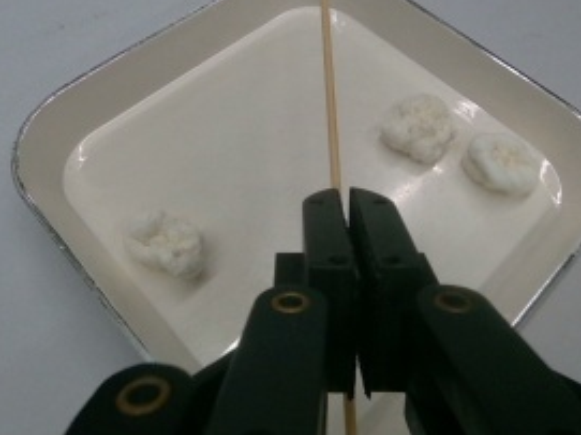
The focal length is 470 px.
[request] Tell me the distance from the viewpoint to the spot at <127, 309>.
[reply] 13 centimetres
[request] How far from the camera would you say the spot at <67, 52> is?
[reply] 18 centimetres
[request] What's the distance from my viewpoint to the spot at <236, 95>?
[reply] 17 centimetres
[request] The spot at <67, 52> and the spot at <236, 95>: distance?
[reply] 7 centimetres
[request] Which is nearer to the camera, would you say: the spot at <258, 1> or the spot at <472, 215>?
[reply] the spot at <472, 215>
